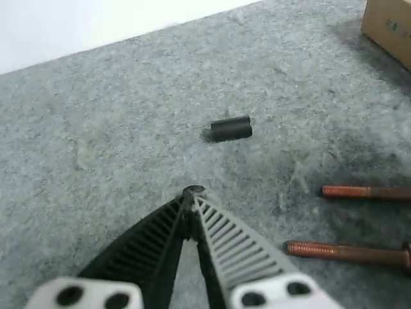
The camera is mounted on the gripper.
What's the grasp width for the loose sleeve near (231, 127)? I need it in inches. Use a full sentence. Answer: A gripper closing on the loose sleeve near (231, 127) needs an opening of about 0.7 inches.
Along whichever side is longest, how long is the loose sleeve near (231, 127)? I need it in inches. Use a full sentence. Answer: The longest measurement of the loose sleeve near (231, 127) is around 1.4 inches.
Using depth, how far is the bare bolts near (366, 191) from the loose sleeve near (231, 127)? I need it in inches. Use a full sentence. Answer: A straight line from the bare bolts near (366, 191) to the loose sleeve near (231, 127) would be 4.3 inches long.
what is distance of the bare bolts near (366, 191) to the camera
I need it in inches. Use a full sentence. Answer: From the viewpoint of this photo, the bare bolts near (366, 191) are 7.6 inches away.
